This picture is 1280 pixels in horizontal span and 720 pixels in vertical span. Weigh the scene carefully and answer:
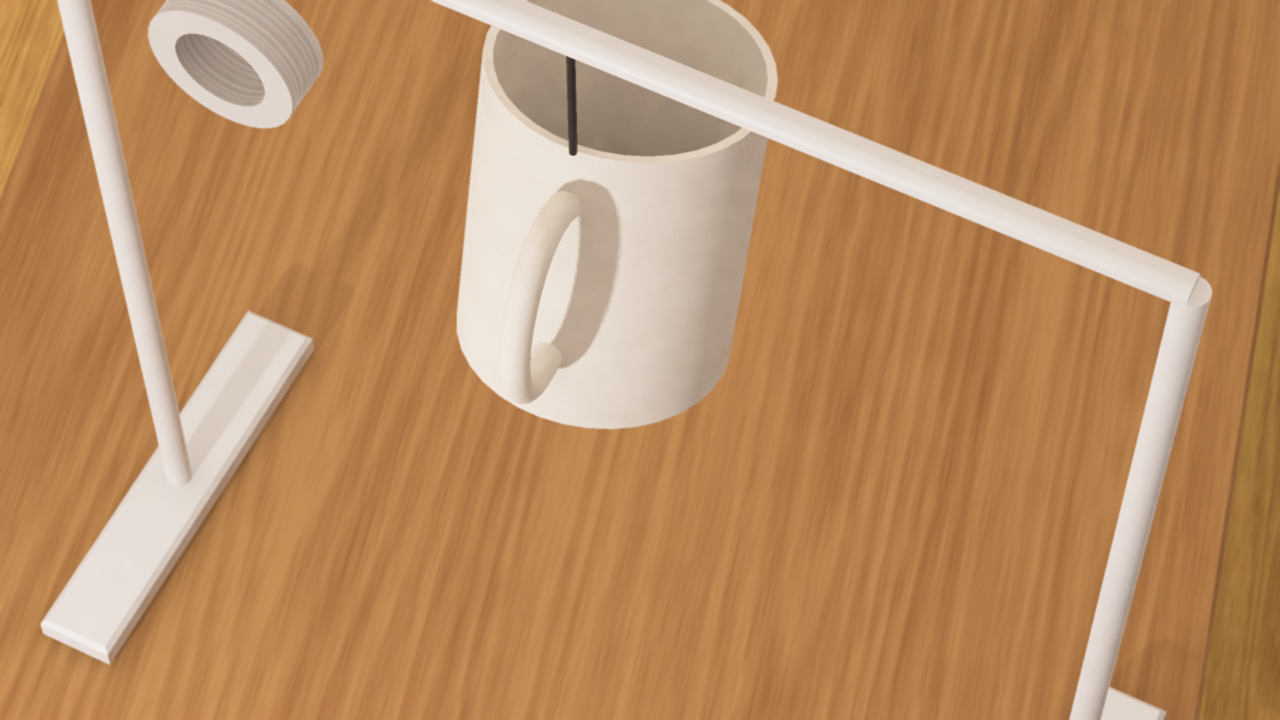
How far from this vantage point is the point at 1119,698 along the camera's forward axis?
4.377ft

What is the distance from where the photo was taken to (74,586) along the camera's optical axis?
135.8 cm

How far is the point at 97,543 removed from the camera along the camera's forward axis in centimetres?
136.8

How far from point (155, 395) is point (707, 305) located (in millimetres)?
295

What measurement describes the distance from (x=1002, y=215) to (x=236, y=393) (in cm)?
51.0

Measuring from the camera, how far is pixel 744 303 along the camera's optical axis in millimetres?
1441

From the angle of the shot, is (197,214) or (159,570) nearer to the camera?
(159,570)

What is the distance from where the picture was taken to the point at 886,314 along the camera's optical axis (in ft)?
4.719

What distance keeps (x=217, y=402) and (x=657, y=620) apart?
198mm

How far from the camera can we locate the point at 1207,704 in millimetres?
2318

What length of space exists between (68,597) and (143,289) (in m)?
0.156

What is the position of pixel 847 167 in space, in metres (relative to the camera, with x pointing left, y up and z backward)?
(-0.058, 0.054, -0.983)

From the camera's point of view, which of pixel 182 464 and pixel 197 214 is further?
pixel 197 214

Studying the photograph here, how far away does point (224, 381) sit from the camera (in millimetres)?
1407

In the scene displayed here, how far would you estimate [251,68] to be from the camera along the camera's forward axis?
109.5 centimetres

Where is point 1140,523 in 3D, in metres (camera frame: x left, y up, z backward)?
(-0.152, -0.050, -1.063)

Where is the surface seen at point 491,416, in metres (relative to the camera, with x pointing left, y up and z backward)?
(0.060, -0.023, -1.413)

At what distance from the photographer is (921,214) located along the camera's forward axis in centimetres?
146.4

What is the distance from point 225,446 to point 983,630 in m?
0.307

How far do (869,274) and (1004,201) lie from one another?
478mm
